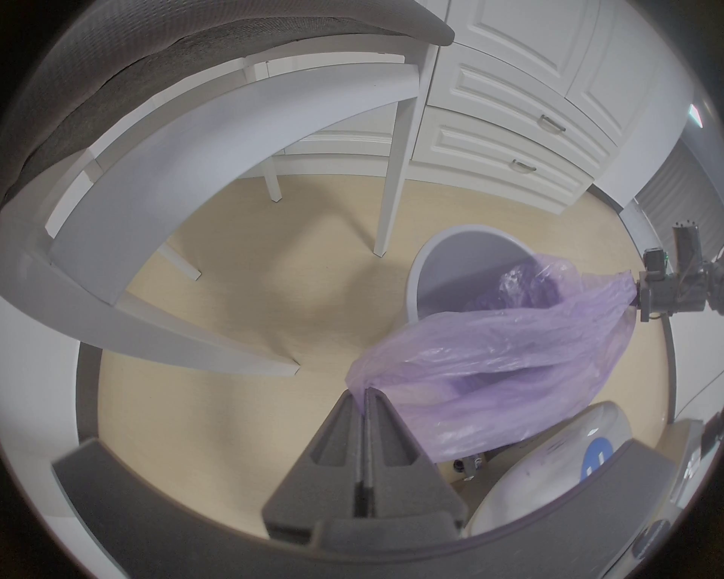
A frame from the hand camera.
estimated depth of the spot at pixel (407, 185) (centimetres)	61.2
farther target (the spot at pixel (245, 382), the spot at pixel (238, 280))	spot at pixel (238, 280)
depth separation the spot at pixel (267, 146) to the spot at pixel (317, 261) (centimetres)	39.0
depth of the spot at pixel (230, 216) (centimetres)	52.1
the spot at pixel (262, 396) depth (from camera) (centimetres)	33.4
Euclidean distance the spot at pixel (262, 396) to the spot at pixel (317, 261) (centimetres)	32.5
